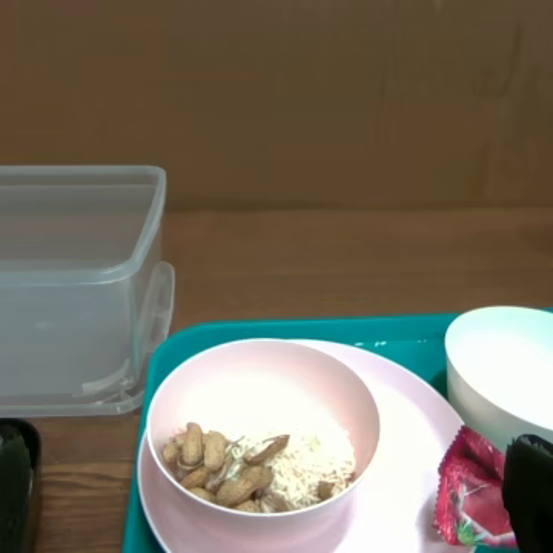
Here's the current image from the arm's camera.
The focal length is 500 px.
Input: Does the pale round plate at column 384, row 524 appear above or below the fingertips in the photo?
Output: below
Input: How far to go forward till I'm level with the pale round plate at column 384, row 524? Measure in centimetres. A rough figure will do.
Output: approximately 10 cm
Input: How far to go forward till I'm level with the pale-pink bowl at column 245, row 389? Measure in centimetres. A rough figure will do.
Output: approximately 19 cm
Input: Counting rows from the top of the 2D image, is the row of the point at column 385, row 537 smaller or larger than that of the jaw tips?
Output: larger
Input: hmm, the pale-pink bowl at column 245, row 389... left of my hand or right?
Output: left
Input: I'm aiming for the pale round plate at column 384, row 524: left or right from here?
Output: right
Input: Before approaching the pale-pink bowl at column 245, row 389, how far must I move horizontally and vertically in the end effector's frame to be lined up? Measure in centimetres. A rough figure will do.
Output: 2 cm to the left, then 13 cm down
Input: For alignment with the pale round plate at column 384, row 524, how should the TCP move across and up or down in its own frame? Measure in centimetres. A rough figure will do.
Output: 6 cm to the right, then 15 cm down
